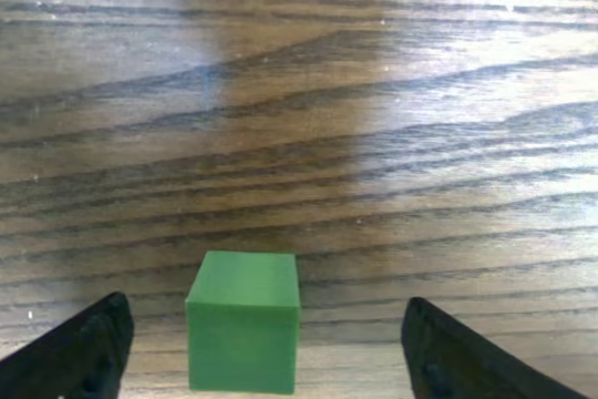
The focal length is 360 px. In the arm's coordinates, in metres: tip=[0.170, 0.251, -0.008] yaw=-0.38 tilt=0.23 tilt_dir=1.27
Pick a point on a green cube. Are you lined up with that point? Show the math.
Green cube: pixel (243, 319)
Going straight down, the gripper lands at: (266, 314)
Gap right in the image ≈ -0.005 m
Gap up in the image ≈ 0.010 m
Image right, in the arm's axes = (cos(yaw), sin(yaw)) = (cos(-0.38), sin(-0.38)) = (0.929, -0.371)
Image up, in the arm's axes = (-sin(yaw), cos(yaw)) = (0.371, 0.929)
Move = gap right · image right + gap up · image up = -0.005 · (0.929, -0.371) + 0.010 · (0.371, 0.929) = (-0.001, 0.011) m
New position = tip + move = (0.170, 0.251) + (-0.001, 0.011) = (0.169, 0.262) m
Distance to move = √((-0.001)² + 0.011²) = 0.011 m
Lined up (within 0.02 m)? 0.011 < 0.02, so yes
